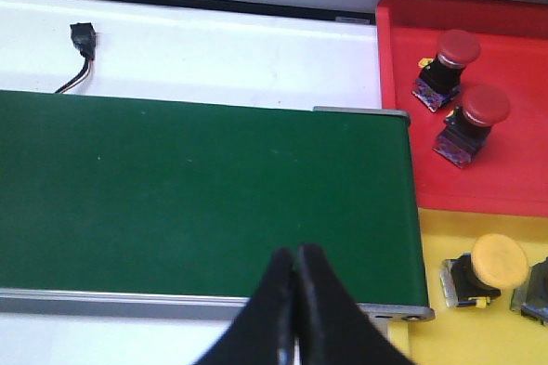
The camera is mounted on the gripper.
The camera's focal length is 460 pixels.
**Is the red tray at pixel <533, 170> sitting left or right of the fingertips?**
right

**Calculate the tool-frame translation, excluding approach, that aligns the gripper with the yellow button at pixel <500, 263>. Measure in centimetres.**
right: 13.0 cm, down: 9.9 cm

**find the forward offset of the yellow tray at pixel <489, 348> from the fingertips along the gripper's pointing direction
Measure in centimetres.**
17.4 cm

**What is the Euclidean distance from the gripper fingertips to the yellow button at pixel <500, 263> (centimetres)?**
22.8 cm

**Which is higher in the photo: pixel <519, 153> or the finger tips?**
pixel <519, 153>

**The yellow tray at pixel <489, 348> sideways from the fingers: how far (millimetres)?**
right: 141 mm

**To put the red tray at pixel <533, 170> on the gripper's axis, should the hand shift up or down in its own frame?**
down

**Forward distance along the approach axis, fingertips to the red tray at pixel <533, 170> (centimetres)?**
29.5 cm

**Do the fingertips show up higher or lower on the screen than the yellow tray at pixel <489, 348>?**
higher

